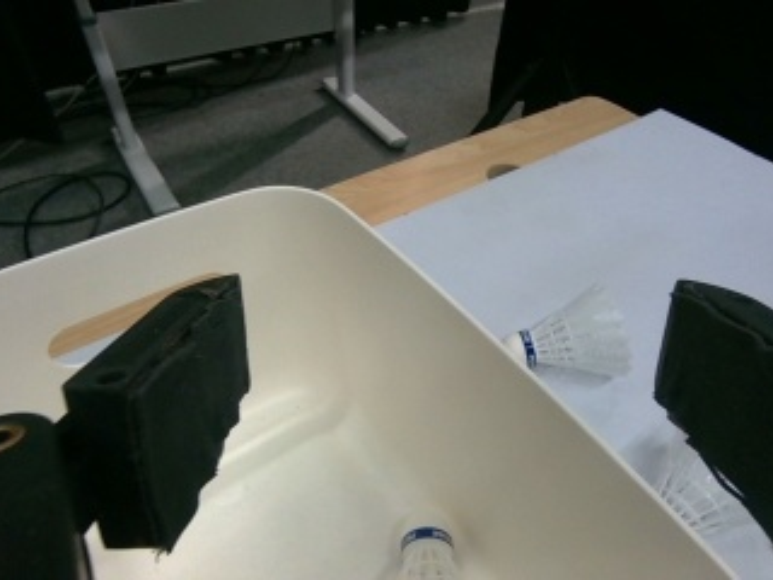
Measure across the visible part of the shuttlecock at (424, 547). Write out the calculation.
True size ≈ 2.5 cm
Endpoints: (402, 547), (452, 547)
Apparent size = 452 - 402 = 50 px
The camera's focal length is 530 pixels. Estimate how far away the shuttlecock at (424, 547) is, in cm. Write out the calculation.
Depth = focal length * true size / apparent size = 530 * 2.5 / 50 = 26.5 cm
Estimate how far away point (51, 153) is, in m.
1.619
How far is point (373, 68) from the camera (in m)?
2.132
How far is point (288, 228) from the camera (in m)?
0.256
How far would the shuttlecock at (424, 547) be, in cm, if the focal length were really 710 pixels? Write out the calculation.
Depth = focal length * true size / apparent size = 710 * 2.5 / 50 = 35.5 cm
